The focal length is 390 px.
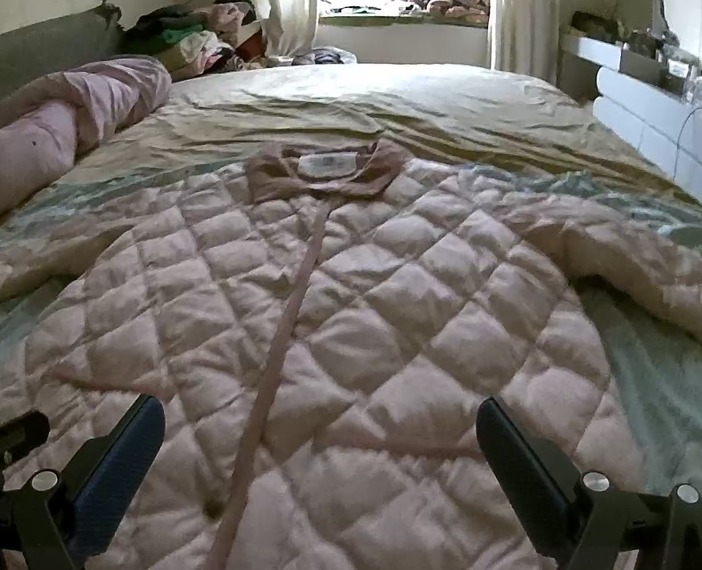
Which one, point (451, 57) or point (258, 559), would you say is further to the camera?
point (451, 57)

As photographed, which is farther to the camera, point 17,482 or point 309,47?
point 309,47

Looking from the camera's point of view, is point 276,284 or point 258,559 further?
point 276,284

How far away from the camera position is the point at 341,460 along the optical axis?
0.708 feet

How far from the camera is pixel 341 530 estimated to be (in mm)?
180

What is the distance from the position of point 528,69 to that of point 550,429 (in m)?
2.765

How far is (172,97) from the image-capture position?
1312mm

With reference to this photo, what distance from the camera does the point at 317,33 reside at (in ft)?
7.699

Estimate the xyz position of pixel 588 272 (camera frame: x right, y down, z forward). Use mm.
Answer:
(242, -13, 336)

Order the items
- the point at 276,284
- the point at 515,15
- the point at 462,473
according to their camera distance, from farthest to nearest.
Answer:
the point at 515,15 → the point at 276,284 → the point at 462,473

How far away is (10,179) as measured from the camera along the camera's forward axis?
2.001 ft

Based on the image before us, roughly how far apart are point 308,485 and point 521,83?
1509mm

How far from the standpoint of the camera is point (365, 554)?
168 mm

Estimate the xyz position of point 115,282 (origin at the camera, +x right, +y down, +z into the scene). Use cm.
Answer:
(-25.3, -0.4, 35.8)

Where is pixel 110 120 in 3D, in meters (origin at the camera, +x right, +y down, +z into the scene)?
(-0.712, -0.506, 0.910)

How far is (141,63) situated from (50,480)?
4.534 feet

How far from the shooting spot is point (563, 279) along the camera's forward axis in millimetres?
336

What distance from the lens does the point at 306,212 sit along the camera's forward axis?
1.492ft

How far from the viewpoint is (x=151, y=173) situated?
2.191ft

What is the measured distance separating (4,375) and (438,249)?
1.487 feet

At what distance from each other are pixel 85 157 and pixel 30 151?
223 mm

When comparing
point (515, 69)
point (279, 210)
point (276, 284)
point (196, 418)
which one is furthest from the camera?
point (515, 69)

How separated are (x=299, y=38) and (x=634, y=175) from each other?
234.1 centimetres
